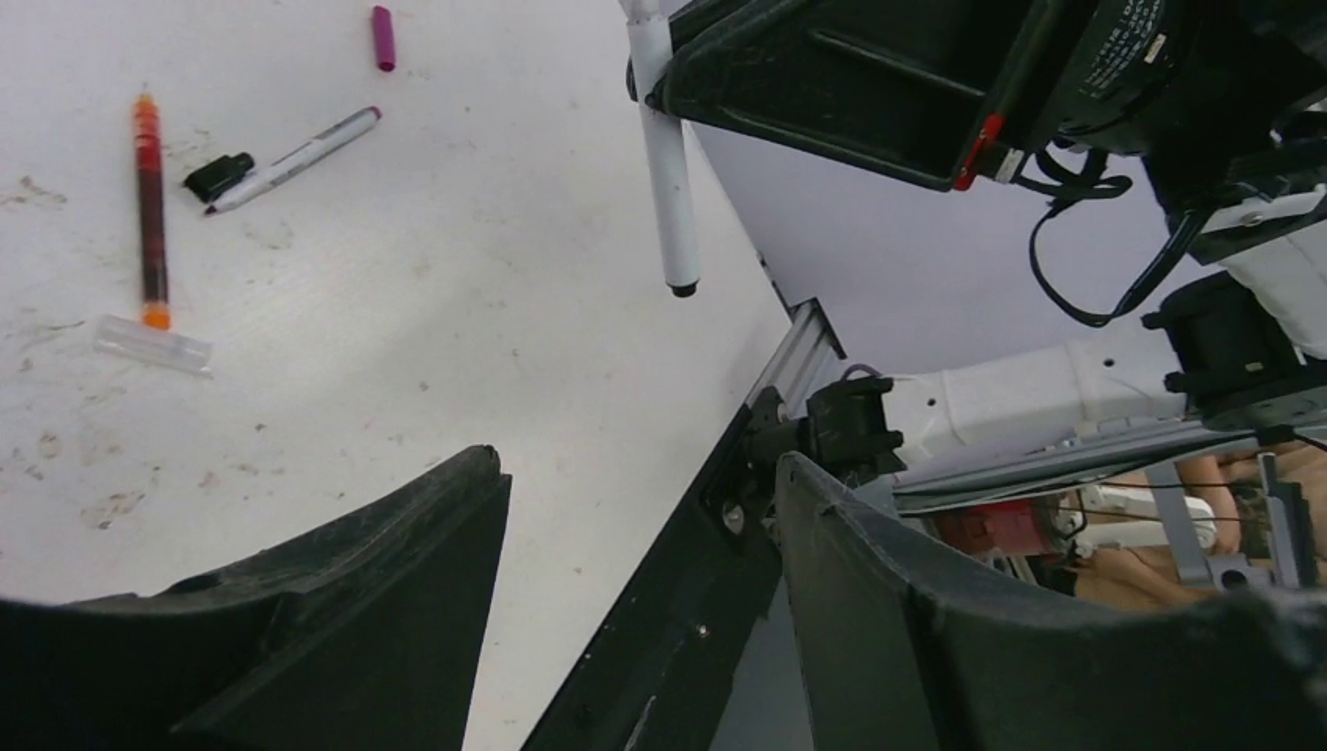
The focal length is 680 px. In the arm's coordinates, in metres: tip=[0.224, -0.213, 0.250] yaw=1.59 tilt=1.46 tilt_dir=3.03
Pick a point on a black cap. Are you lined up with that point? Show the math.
Black cap: at (213, 179)
Spot straight below the gripper: (219, 596)
Offset right in the picture ≈ -0.066 m
Offset up in the picture ≈ 0.182 m
Picture right, in the arm's axes = (cos(yaw), sin(yaw)) = (cos(1.59), sin(1.59)) = (-0.019, 1.000)
Picture up, in the arm's axes = (-sin(yaw), cos(yaw)) = (-1.000, -0.019)
Move = offset right × picture right + offset up × picture up = -0.066 × (-0.019, 1.000) + 0.182 × (-1.000, -0.019) = (-0.181, -0.069) m
Target = tip + move = (0.224, -0.213) + (-0.181, -0.069) = (0.043, -0.282) m
Distance to move = √((-0.181)² + (-0.069)²) = 0.194 m
Lined up (within 0.02 m)? 0.194 ≥ 0.02, so no
